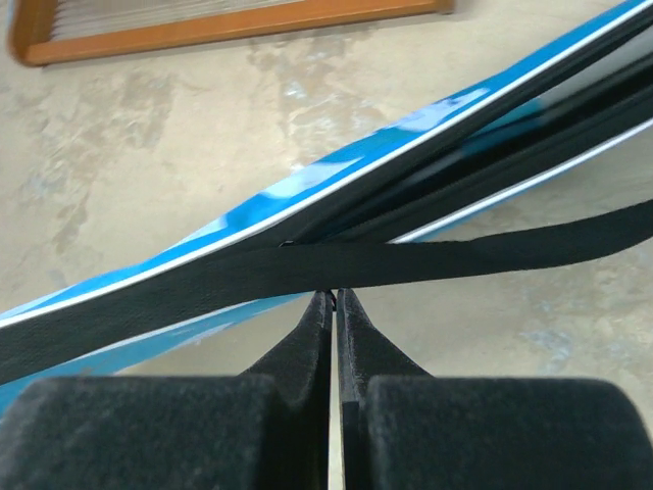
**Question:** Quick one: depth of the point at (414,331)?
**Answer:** 31.6cm

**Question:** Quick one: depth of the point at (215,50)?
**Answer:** 43.4cm

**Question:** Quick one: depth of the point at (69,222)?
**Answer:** 47.9cm

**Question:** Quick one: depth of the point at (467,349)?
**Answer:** 29.9cm

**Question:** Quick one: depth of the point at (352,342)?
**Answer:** 9.6cm

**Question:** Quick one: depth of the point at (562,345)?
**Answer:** 27.7cm

